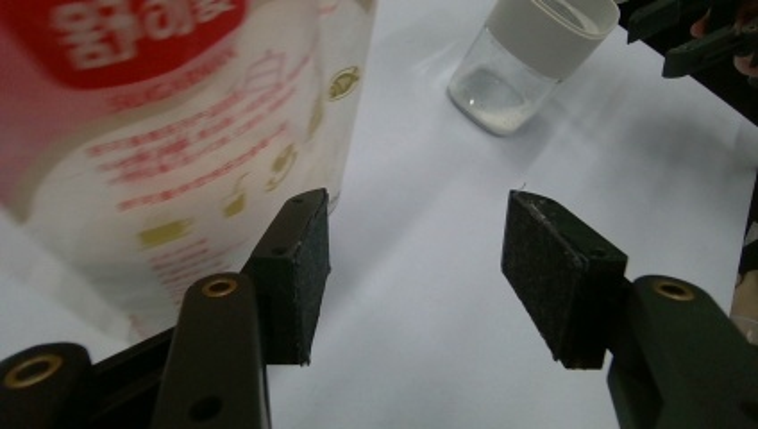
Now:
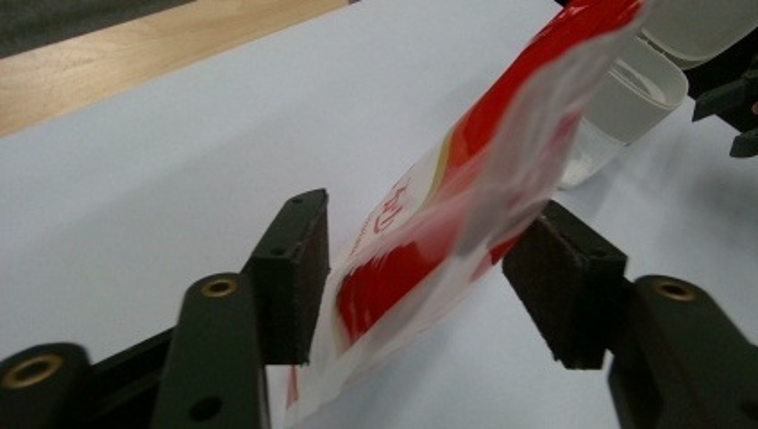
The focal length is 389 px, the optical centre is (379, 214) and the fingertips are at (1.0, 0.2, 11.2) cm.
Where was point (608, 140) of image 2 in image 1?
[539, 78]
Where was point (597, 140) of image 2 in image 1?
[529, 78]
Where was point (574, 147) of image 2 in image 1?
[506, 88]
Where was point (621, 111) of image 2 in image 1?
[547, 43]
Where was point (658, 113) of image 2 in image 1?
[588, 44]
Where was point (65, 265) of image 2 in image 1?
out of view
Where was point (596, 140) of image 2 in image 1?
[527, 79]
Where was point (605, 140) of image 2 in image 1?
[536, 78]
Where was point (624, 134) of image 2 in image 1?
[555, 71]
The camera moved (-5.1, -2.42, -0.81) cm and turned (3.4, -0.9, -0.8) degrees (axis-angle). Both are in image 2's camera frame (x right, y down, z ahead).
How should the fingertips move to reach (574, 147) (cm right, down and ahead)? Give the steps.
In image 1: (506, 88)
Lens distortion: small
With the camera's turn undone = (506, 88) rotated by (-3.4, 0.9, 0.8) degrees = (512, 114)
Disparity in x = 512 - 574 = -62 px
Pixels from centre = 512 - 379 = 133 px
Depth = (focal length · move right - pixels from centre · move ahead) / disparity = (389 · (-5.1) - 133 · (-0.81)) / (-62) = (-1983.9 - (-107.73)) / (-62) = -1876.17 / (-62) = 30.3 cm
Right of the camera ≈ 15.4 cm
Down from the camera ≈ -5.3 cm
Offset = (right, down, depth) - fingertips = (15.4, -5.3, 30.3) - (1.0, 0.2, 11.2) = (14.4, -5.5, 19.1) cm
If I closed now, would that point be between the fingertips? no
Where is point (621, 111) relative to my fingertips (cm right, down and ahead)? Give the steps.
In image 1: (547, 43)
Lens distortion: small
With the camera's turn undone = (547, 43) rotated by (-3.4, 0.9, 0.8) degrees = (552, 71)
Disparity in x = 552 - 621 = -69 px
Pixels from centre = 552 - 379 = 173 px
Depth = (focal length · move right - pixels from centre · move ahead) / disparity = (389 · (-5.1) - 173 · (-0.81)) / (-69) = (-1983.9 - (-140.13)) / (-69) = -1843.77 / (-69) = 26.7 cm
Right of the camera ≈ 16.8 cm
Down from the camera ≈ -7.2 cm
Offset = (right, down, depth) - fingertips = (16.8, -7.2, 26.7) - (1.0, 0.2, 11.2) = (15.8, -7.4, 15.5) cm
If I closed now, would that point be between the fingertips? no
